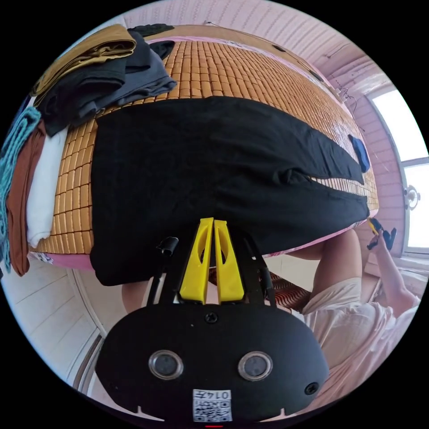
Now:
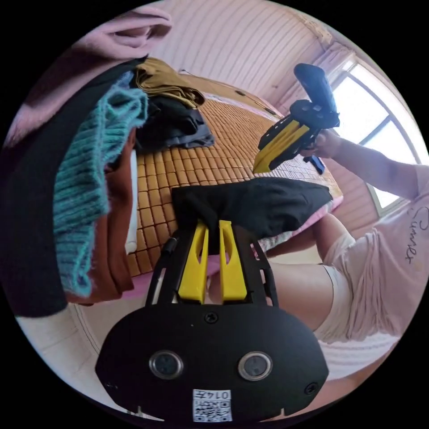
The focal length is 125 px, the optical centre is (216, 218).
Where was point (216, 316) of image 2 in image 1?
on the gripper
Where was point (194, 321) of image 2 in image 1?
on the gripper
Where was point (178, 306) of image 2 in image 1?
on the gripper
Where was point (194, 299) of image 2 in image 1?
on the gripper
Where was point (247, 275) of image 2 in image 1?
on the gripper
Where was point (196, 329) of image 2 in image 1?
on the gripper
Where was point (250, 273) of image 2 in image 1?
on the gripper
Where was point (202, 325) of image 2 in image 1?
on the gripper
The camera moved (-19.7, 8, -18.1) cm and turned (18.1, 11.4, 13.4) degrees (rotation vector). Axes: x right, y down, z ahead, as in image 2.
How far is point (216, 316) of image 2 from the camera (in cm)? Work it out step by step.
In image 1: it moves with the camera, so can't triangulate
Depth ~ 4.7 cm
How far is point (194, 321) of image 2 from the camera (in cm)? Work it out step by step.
In image 1: it moves with the camera, so can't triangulate
Depth ~ 4.4 cm
